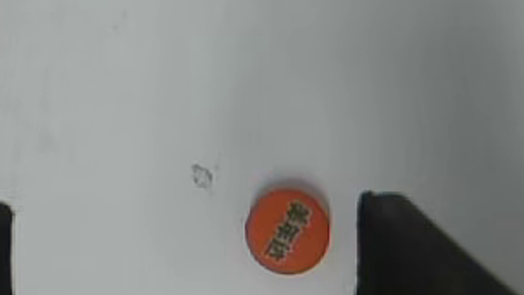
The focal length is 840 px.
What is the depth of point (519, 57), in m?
0.293
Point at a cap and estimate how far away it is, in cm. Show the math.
Position in the image: (286, 228)
Opposite edges: (287, 187), (287, 275)
Span in the image = 275 - 187 = 88 px
Actual span ≈ 2.9 cm
Depth = focal length · actual span / span in the image = 840 · 2.9 / 88 = 27.7 cm
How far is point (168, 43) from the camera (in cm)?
31.3
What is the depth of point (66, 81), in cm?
31.7
